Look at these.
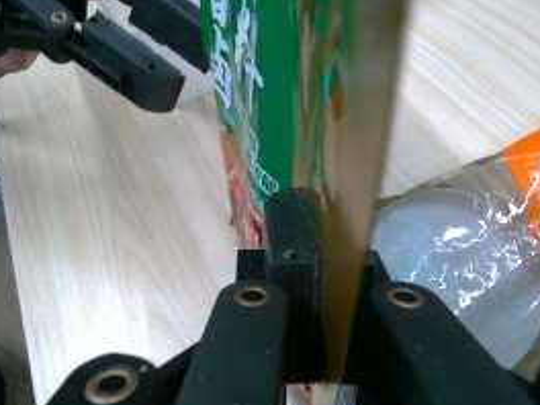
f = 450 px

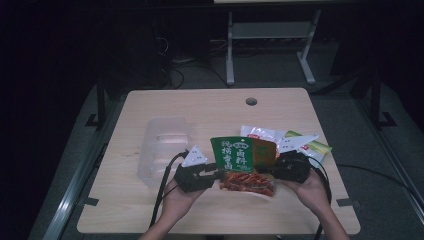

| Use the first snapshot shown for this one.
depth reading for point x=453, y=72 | 297 mm |
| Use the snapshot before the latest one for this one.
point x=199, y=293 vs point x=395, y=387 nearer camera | point x=395, y=387 |
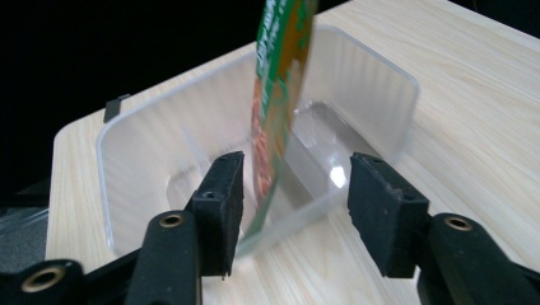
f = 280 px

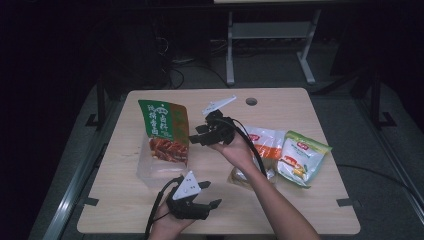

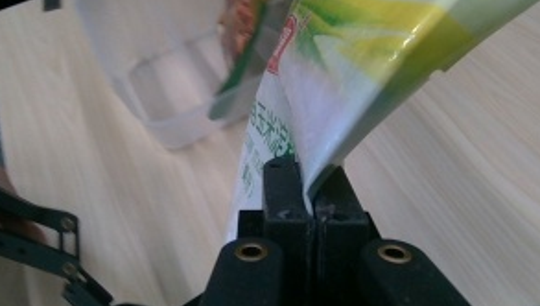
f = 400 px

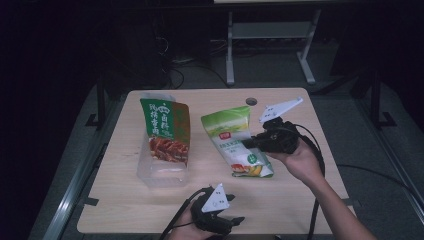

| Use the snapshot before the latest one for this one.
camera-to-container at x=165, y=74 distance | 400 mm |
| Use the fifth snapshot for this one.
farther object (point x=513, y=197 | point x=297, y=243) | point x=513, y=197 |
